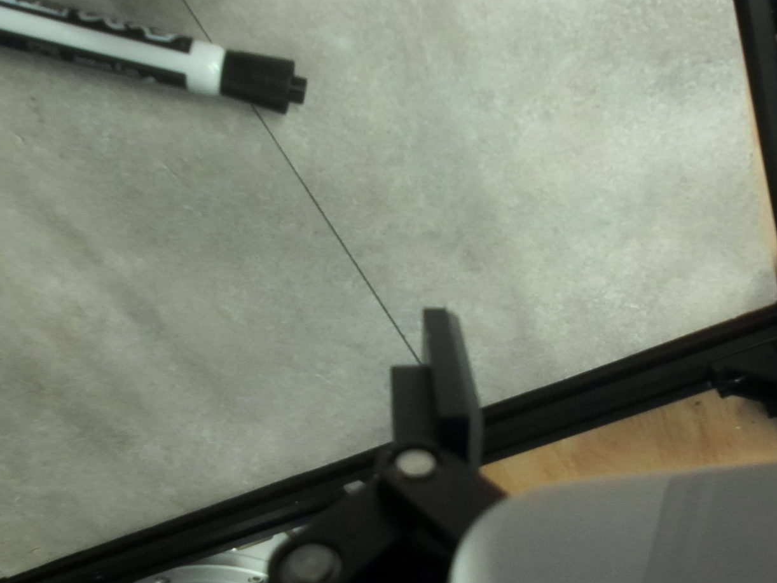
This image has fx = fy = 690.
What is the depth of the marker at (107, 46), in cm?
20.3
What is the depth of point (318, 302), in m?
0.288
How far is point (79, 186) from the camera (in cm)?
25.0
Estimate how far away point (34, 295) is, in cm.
27.7
